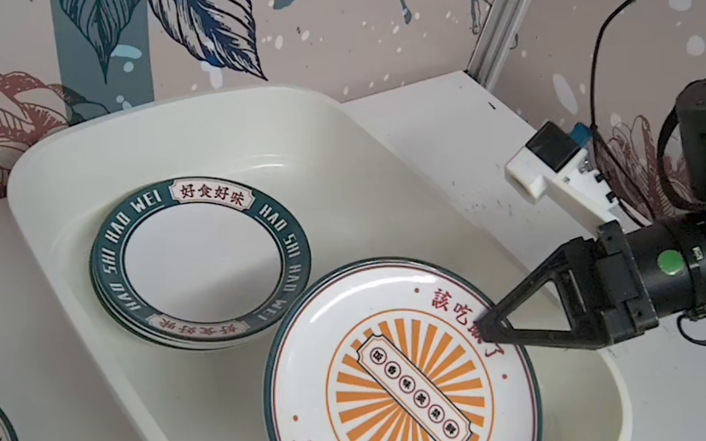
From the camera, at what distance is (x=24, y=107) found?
53.0 centimetres

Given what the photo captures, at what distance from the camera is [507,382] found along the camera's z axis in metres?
0.383

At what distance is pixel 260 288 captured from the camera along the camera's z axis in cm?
51.6

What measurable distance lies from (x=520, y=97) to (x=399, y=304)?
0.661 m

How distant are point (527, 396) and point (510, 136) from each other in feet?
1.720

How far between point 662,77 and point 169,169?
0.644m

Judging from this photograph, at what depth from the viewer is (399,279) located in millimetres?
401

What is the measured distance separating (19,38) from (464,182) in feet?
1.614

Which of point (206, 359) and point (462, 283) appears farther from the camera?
point (206, 359)

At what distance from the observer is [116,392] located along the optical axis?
1.123 ft

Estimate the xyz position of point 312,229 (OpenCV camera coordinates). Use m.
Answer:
(-0.040, 0.010, 0.601)

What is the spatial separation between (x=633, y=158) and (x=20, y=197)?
30.43 inches

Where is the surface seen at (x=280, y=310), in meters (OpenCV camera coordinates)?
(-0.061, 0.073, 0.496)

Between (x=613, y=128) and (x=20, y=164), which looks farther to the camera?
(x=613, y=128)

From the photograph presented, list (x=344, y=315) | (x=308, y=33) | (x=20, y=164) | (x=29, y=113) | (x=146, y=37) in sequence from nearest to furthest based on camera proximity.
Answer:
(x=344, y=315) → (x=20, y=164) → (x=29, y=113) → (x=146, y=37) → (x=308, y=33)

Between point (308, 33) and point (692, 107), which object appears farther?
point (308, 33)

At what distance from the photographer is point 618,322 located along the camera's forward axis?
33.4cm

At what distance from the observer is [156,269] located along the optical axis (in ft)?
1.641

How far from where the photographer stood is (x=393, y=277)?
400 millimetres

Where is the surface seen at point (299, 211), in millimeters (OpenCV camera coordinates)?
(-55, -8, 613)

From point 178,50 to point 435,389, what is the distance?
41.8 centimetres

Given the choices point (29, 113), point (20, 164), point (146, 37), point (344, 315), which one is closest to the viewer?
point (344, 315)

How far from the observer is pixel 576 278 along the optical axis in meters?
0.364
